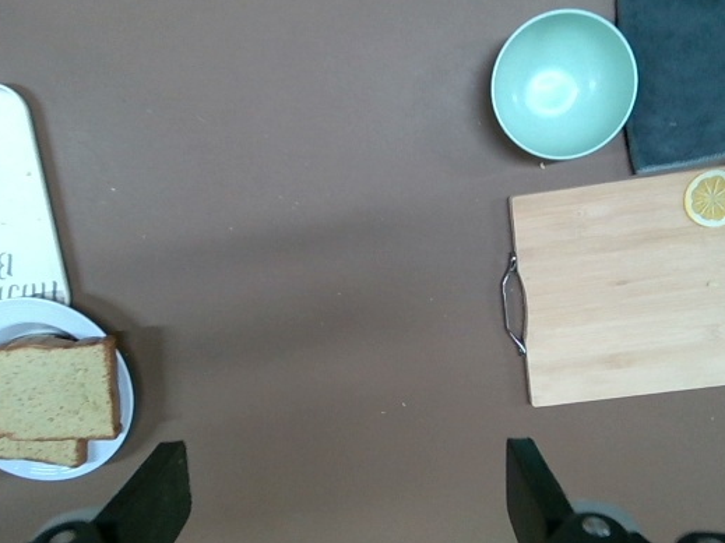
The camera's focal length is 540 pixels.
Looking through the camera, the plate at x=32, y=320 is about 60cm away.
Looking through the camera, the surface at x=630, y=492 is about 62cm away.
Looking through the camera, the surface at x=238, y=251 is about 60cm away.
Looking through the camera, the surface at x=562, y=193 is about 54cm away.
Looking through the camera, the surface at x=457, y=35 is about 53cm away.
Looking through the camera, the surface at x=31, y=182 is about 59cm away.
